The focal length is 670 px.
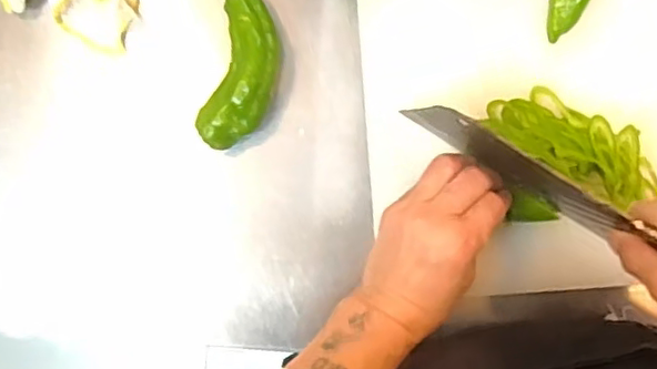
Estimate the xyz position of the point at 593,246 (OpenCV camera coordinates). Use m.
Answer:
(0.197, 0.046, 0.501)

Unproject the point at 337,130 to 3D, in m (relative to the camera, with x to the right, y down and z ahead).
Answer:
(0.008, -0.043, 0.532)

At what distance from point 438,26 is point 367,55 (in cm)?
5.9

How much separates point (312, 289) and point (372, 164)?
11.1 centimetres

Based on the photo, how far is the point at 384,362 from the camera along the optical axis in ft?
1.383

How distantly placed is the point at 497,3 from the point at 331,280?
0.250 metres

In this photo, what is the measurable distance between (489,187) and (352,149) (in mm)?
125

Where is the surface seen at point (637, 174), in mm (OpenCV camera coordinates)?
(223, -7, 483)

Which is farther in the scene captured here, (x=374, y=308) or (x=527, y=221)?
(x=527, y=221)

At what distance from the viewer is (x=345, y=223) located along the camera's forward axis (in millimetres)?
531

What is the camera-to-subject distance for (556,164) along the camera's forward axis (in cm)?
49.0

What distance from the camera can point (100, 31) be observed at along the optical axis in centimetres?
53.5

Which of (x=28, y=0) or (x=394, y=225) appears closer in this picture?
(x=394, y=225)

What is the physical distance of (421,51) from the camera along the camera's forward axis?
1.710 ft

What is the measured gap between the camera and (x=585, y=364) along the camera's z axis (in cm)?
36.5

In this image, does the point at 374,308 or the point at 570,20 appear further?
the point at 570,20

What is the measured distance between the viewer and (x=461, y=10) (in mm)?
515

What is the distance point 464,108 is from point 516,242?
0.364ft

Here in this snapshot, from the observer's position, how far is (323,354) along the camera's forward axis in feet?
1.354

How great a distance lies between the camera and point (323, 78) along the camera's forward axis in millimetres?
533

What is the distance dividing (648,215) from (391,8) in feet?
0.789
